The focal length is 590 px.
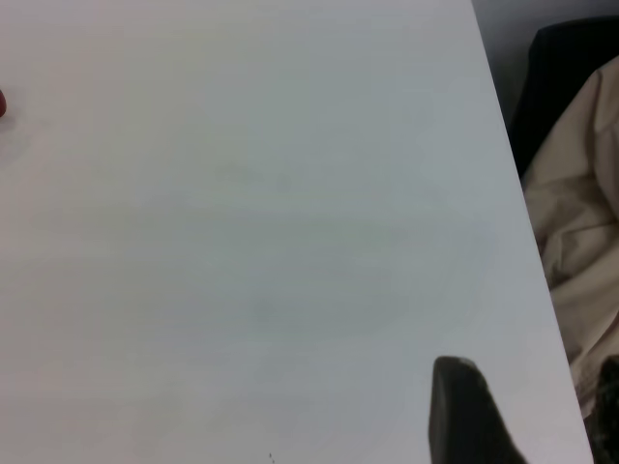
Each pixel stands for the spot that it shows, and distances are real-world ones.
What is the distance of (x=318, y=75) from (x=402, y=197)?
16.3 centimetres

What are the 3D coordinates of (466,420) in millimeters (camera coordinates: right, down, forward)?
(27, 30, 98)

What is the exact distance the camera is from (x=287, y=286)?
47.6cm

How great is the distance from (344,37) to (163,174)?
25.4 cm

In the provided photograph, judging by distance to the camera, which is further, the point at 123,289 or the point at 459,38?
the point at 459,38

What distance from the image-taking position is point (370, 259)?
19.48 inches

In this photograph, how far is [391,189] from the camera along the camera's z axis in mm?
533

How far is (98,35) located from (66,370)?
350 mm

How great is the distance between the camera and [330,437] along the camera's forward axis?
419 millimetres

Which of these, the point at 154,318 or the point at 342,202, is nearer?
the point at 154,318

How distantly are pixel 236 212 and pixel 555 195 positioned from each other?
42.1 cm

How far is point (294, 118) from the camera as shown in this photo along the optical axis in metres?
0.57

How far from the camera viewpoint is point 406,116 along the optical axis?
0.58 meters

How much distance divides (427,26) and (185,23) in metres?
0.26

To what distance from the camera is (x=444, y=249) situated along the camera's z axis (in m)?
0.51

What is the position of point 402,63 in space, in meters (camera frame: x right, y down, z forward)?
(0.103, -0.181, 0.616)

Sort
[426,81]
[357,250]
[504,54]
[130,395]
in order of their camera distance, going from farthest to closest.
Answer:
[504,54] > [426,81] > [357,250] > [130,395]

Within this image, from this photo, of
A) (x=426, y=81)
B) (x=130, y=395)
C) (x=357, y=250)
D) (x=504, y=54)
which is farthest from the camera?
(x=504, y=54)

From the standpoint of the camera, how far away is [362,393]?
0.44m

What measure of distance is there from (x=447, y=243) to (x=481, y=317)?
7.1 centimetres

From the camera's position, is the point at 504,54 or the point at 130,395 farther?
the point at 504,54

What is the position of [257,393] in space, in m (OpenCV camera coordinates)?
(-0.034, 0.115, 0.430)

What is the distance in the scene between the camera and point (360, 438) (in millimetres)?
420
